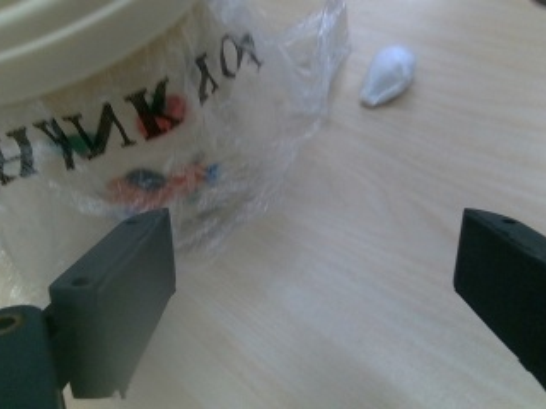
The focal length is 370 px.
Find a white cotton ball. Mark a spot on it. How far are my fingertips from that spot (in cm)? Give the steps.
Where the fingertips would meet: at (311, 232), depth ≈ 11.2 cm
White cotton ball: at (389, 75), depth ≈ 25.2 cm
Forward = object depth − fingertip depth = 25.2 − 11.2 = 14.0 cm
Right of the fingertips ≈ 6.5 cm
Down from the fingertips ≈ -9.7 cm
Total distance = √(forward² + right² + down²) = √(14.0² + 6.5² + (-9.7)²) = 18.2 cm
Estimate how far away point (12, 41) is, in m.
0.103
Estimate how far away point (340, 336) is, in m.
0.178
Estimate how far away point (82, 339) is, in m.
0.064
